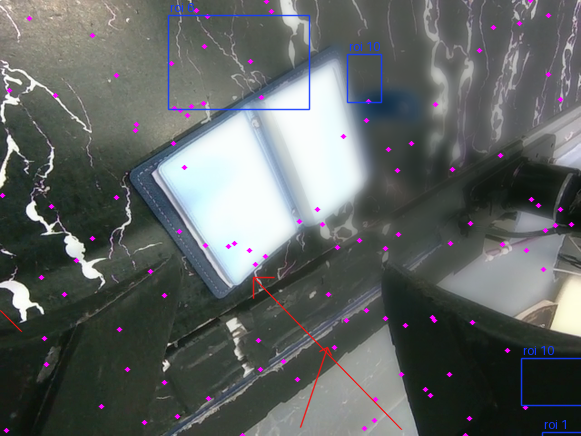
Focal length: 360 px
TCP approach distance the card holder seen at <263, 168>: 9.0 cm.
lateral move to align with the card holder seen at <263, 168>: 1.2 cm to the left.
